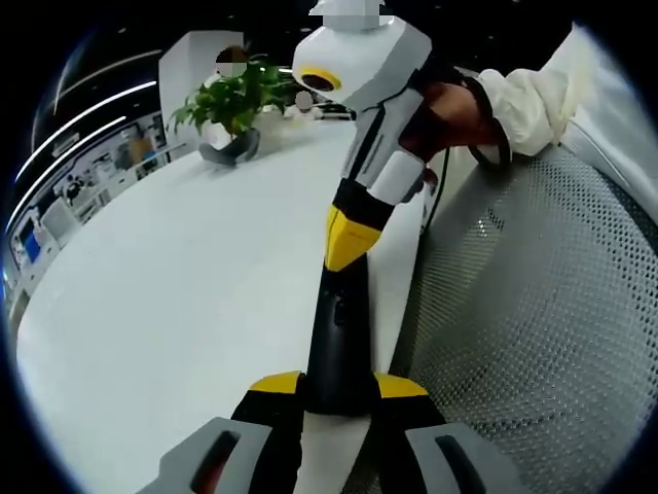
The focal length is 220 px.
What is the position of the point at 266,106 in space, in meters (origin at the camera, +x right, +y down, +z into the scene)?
(-0.203, -0.438, 0.460)

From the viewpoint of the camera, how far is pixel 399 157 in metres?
0.099

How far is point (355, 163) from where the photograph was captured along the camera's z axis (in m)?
0.141

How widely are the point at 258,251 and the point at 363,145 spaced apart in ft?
0.486

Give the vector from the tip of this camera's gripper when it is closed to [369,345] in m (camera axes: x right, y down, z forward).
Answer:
(0.022, 0.003, 0.012)

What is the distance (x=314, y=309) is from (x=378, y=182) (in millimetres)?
105

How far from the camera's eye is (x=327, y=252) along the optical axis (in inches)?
6.02

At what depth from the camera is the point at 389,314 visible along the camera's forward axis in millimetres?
162

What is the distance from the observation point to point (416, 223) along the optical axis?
0.255 metres

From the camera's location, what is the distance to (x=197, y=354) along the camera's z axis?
130mm

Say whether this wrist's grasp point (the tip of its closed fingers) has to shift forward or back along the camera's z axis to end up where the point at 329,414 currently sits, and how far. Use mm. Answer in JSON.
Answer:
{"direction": "back", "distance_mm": 23}

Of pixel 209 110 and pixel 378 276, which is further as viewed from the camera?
pixel 209 110

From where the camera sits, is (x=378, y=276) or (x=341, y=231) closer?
(x=341, y=231)

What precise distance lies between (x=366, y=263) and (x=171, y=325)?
0.186m

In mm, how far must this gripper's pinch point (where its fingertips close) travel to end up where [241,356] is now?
70

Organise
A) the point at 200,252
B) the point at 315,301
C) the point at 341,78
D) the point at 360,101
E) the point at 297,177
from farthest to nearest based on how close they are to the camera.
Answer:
1. the point at 297,177
2. the point at 200,252
3. the point at 315,301
4. the point at 360,101
5. the point at 341,78

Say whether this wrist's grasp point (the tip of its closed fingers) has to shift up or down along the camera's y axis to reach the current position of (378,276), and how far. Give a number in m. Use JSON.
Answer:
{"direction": "up", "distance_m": 0.040}

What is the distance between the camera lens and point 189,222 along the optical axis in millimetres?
271

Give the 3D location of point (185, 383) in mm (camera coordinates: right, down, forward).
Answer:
(-113, 86, 111)

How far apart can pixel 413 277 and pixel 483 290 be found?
86mm

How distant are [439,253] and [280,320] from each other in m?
0.158

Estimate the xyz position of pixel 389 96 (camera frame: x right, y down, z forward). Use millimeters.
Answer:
(29, -100, 98)

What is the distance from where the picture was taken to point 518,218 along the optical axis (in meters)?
0.125

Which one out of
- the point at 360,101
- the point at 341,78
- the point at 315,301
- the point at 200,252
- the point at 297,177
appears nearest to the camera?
the point at 341,78

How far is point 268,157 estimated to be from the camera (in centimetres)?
50.0

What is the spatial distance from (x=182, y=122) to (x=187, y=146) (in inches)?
97.20

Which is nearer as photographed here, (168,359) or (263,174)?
(168,359)
